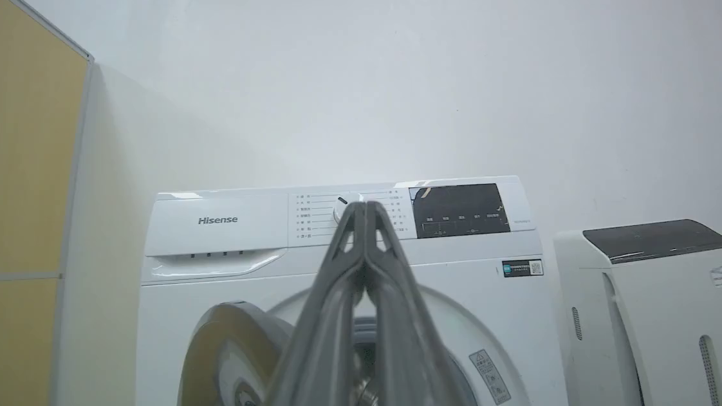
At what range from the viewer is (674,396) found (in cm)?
60.5

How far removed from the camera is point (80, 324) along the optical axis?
0.888 m

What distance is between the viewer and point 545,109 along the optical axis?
1041mm

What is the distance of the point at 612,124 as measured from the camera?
104.6 centimetres

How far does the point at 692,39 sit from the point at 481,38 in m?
0.917

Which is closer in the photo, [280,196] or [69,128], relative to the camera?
[280,196]

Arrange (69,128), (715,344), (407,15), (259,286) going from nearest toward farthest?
(259,286) < (715,344) < (69,128) < (407,15)

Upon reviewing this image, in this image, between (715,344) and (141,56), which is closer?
(715,344)

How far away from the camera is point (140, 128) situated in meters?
0.978

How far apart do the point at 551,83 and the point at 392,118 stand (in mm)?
587

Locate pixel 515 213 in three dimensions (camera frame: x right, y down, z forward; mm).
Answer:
(251, 19, 503)

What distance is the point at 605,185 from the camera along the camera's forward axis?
1.015 metres

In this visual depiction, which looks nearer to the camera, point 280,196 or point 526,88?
point 280,196

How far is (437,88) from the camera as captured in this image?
103.7cm

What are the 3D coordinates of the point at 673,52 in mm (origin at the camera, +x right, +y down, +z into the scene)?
(1220, -588, 1102)

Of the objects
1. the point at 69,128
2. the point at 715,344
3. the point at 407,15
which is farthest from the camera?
the point at 407,15

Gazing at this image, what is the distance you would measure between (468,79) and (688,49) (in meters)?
0.955

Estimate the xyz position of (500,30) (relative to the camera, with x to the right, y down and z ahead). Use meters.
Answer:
(0.499, -0.620, 1.079)

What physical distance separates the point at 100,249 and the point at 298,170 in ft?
2.019

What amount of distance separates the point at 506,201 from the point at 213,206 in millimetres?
460

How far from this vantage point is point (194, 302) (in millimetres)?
439

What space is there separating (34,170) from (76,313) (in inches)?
16.30

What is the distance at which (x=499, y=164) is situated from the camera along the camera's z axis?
100.7 cm
